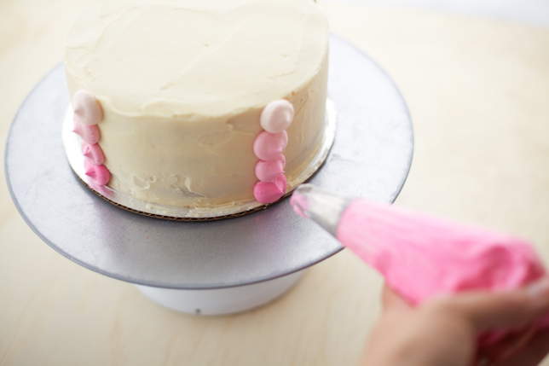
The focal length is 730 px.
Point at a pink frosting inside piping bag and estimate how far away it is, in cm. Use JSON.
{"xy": [436, 254], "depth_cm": 42.0}
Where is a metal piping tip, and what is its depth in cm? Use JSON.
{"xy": [320, 206], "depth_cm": 48.4}
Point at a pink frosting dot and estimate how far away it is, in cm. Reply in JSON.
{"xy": [87, 107], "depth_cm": 52.5}
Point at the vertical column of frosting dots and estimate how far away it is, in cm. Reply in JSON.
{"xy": [272, 151], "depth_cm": 54.2}
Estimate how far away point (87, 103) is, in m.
0.523
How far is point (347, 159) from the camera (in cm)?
62.6
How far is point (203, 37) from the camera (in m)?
0.567
